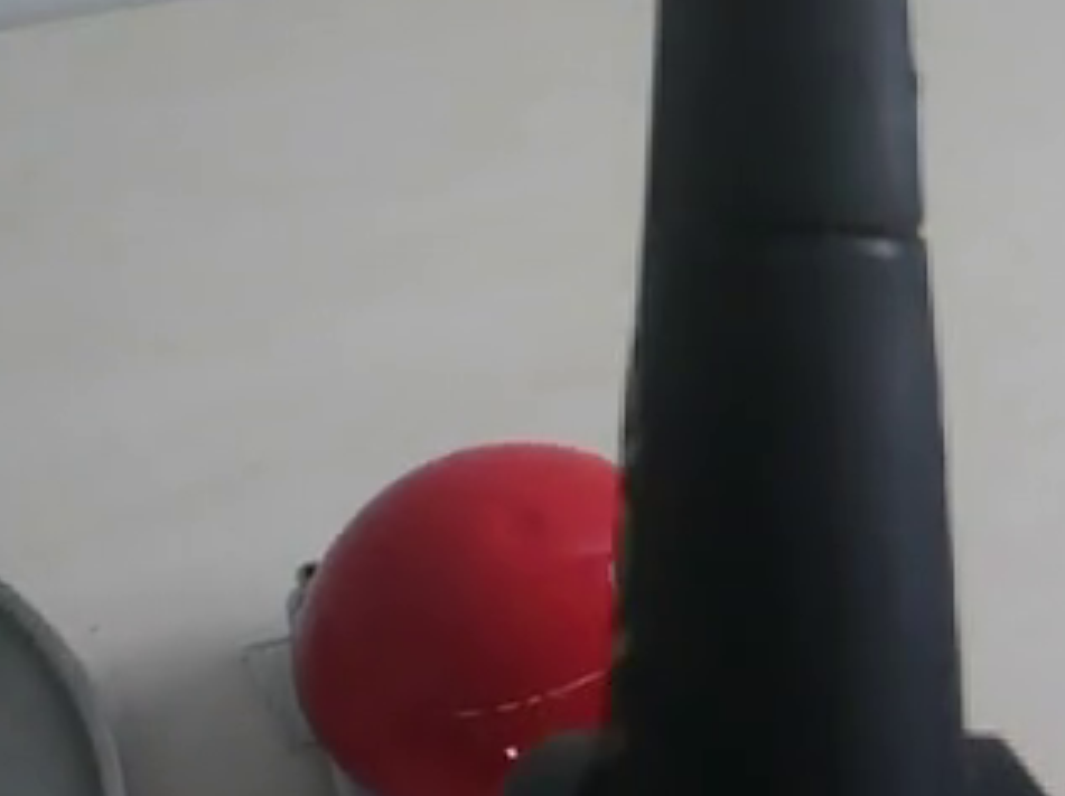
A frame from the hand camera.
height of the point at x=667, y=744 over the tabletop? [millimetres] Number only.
261
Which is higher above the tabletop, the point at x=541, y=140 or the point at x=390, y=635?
point at x=390, y=635
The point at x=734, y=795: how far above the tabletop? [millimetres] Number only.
262
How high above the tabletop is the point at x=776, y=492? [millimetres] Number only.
269
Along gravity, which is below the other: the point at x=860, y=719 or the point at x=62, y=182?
point at x=62, y=182
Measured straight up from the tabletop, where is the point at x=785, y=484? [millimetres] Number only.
269
